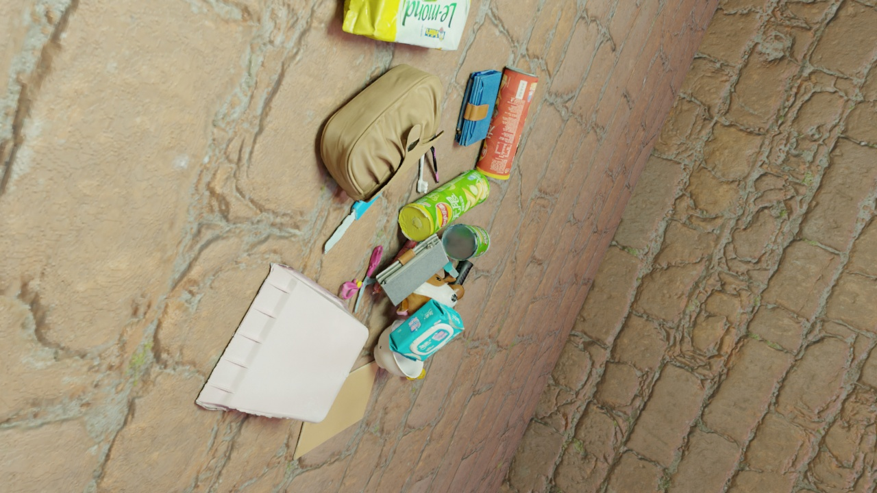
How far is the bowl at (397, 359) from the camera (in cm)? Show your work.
Edge pixels: (391, 323), (416, 378)
Actual size across the view ≈ 11.8 cm
Size in pixels = √((416 - 391)² + (378 - 323)²) = 60 px
Focal length ≈ 630 px
Depth = focal length × actual size / size in pixels = 630 × 11.8 / 60 = 123.9 cm
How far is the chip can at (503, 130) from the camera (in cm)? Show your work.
Edge pixels: (521, 71), (491, 177)
Actual size across the view ≈ 22.1 cm
Size in pixels = √((521 - 491)² + (177 - 71)²) = 110 px
Depth = focal length × actual size / size in pixels = 630 × 22.1 / 110 = 126.6 cm
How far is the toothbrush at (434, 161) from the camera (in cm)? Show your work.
Edge pixels: (432, 146), (436, 183)
Actual size across the view ≈ 6.5 cm
Size in pixels = √((436 - 432)² + (183 - 146)²) = 37 px
Depth = focal length × actual size / size in pixels = 630 × 6.5 / 37 = 110.7 cm
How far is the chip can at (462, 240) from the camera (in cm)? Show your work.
Edge pixels: (441, 241), (490, 241)
Actual size across the view ≈ 9.7 cm
Size in pixels = 490 - 441 = 49 px
Depth = focal length × actual size / size in pixels = 630 × 9.7 / 49 = 124.7 cm
